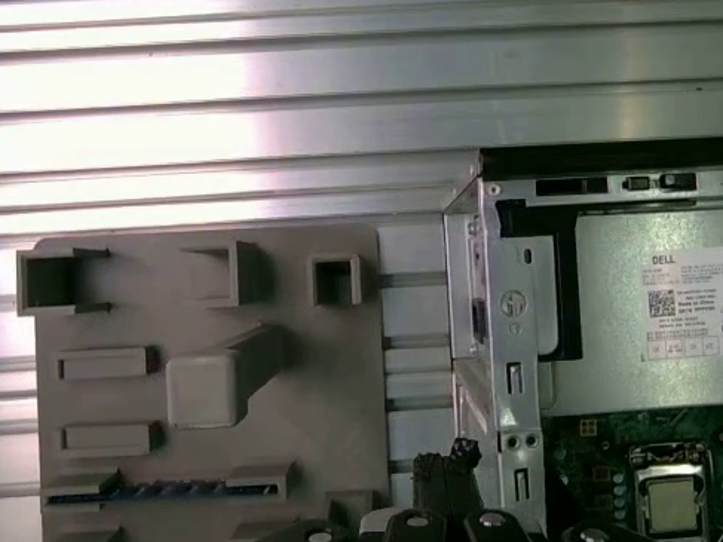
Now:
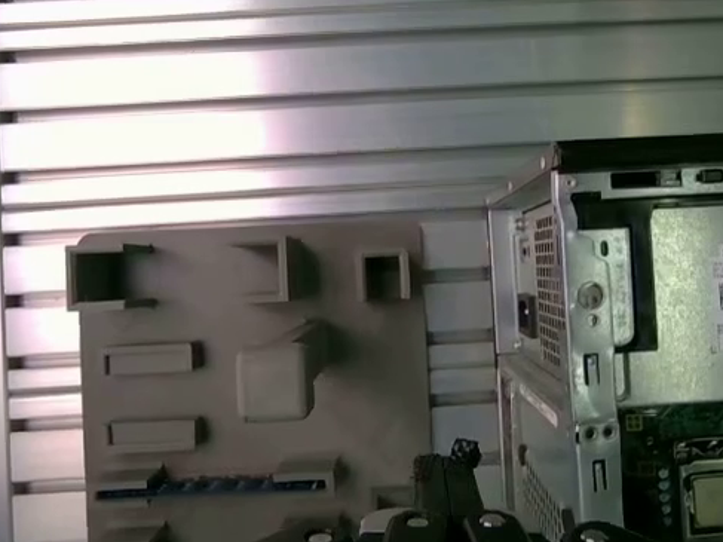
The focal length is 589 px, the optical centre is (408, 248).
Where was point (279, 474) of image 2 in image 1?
[232, 478]
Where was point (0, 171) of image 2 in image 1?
out of view
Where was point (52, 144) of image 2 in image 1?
[9, 148]
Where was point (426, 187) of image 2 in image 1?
[383, 191]
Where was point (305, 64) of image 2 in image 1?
[262, 68]
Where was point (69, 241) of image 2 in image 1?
[24, 245]
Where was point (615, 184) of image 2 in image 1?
[540, 192]
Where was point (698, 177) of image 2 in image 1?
[624, 184]
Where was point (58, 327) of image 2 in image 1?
[16, 331]
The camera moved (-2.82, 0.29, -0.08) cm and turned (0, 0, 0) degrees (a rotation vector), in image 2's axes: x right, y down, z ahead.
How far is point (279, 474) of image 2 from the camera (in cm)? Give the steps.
In image 1: (232, 478)
Lens distortion: small
Without the rotation = (232, 478) rotated by (0, 0, 0) degrees = (232, 478)
Disparity in x = 232 - 279 = -47 px
Pixels from centre = 232 - 408 = -176 px
Depth = (focal length * move right - pixels from centre * move ahead) / disparity = (589 * (-2.82) - (-176) * (-0.08)) / (-47) = (-1660.98 - 14.08) / (-47) = -1675.06 / (-47) = 35.6 cm
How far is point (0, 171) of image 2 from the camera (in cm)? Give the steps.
In image 1: out of view, so can't triangulate
Depth by eye ~ 37.9 cm
